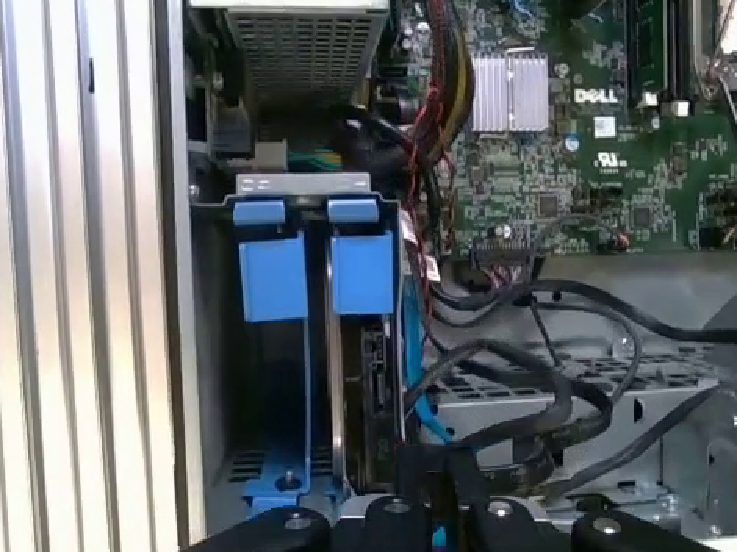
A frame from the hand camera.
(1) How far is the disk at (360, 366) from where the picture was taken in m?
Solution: 0.215 m.
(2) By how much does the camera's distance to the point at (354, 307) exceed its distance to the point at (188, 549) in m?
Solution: 0.111 m.
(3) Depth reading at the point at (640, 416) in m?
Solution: 0.282 m.
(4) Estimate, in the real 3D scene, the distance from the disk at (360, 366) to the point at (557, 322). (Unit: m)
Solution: 0.196 m.
